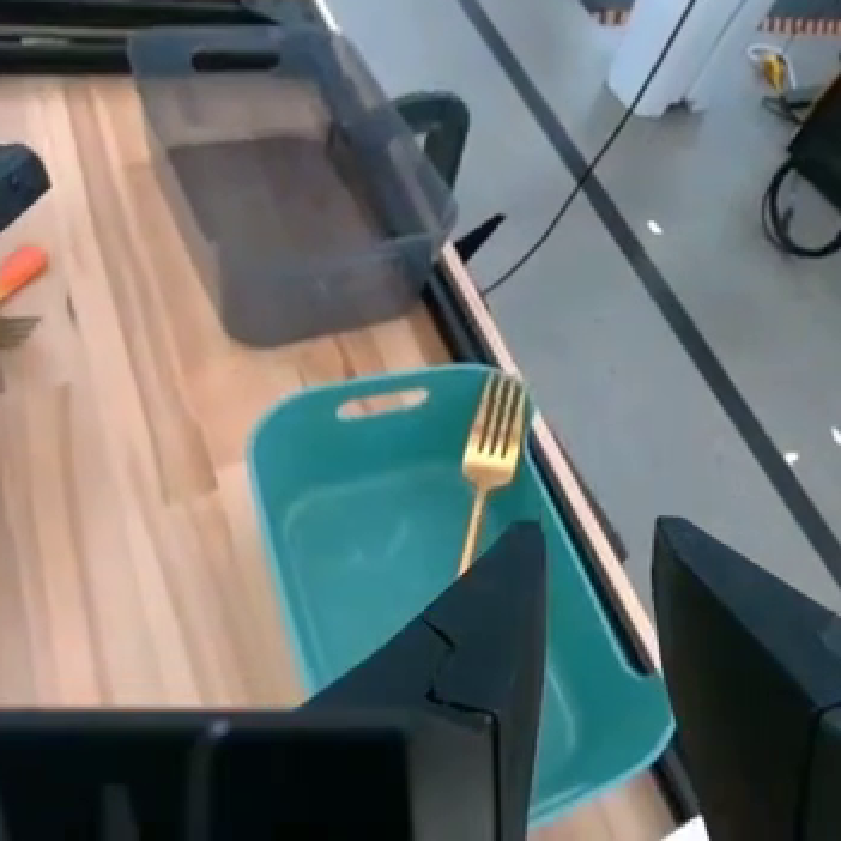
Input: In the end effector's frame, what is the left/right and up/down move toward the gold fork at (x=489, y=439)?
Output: Left 3.3 cm, down 9.6 cm
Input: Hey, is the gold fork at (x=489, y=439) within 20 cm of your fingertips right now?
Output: No
